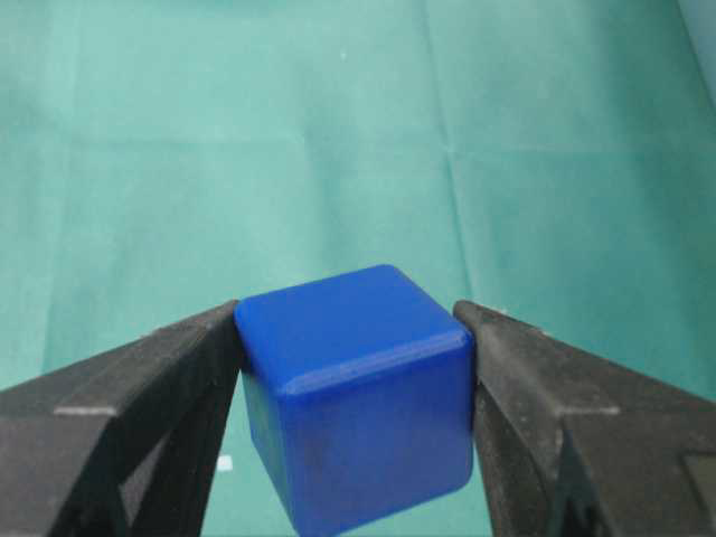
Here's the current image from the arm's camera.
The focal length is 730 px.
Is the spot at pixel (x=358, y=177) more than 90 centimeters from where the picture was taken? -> No
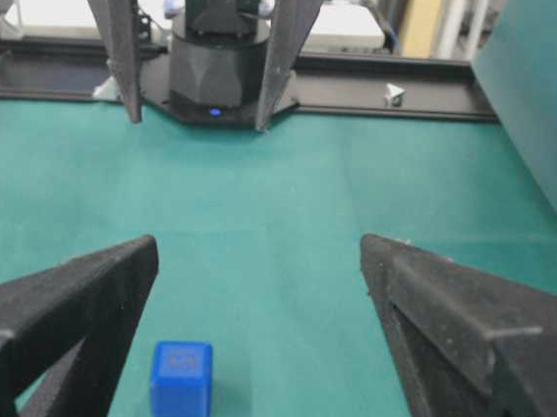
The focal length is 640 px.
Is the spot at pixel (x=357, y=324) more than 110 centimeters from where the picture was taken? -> No
